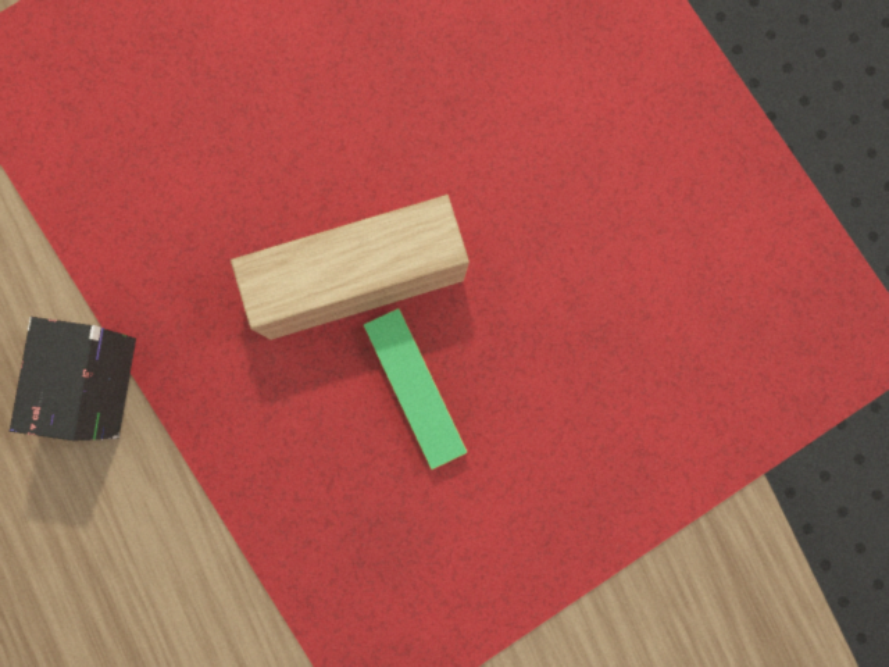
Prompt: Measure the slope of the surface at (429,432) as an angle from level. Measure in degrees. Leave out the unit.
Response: 0

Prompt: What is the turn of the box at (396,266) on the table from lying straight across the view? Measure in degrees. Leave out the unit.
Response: 17

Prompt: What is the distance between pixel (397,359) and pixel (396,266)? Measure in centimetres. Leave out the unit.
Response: 6.5

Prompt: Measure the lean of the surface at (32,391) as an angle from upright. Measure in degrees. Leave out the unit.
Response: 90

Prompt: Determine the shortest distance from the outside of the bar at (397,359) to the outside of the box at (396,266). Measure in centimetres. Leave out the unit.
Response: 0.6

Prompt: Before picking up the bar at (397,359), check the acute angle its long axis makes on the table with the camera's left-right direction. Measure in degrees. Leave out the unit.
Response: 64

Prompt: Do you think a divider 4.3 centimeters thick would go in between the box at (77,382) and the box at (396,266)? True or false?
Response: True.

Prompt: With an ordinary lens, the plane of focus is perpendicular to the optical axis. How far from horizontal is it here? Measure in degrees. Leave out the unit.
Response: 6

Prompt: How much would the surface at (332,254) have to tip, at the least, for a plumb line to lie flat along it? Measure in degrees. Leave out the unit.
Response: 90

